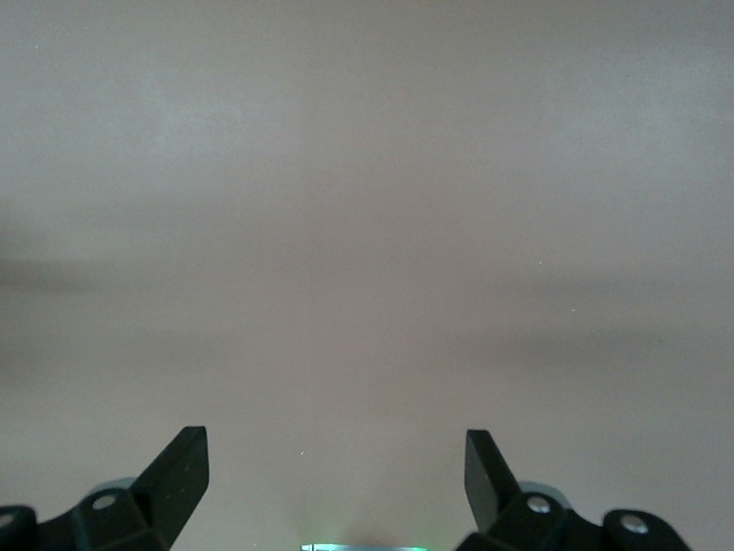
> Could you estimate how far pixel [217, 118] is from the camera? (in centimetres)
54.3 cm.
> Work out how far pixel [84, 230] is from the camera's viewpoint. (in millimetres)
579 mm.
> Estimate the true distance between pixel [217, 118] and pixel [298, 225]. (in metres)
0.163 m.
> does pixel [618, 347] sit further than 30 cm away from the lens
Yes.
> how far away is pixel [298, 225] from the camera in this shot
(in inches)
22.3 in.
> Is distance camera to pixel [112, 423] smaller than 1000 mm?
Yes.
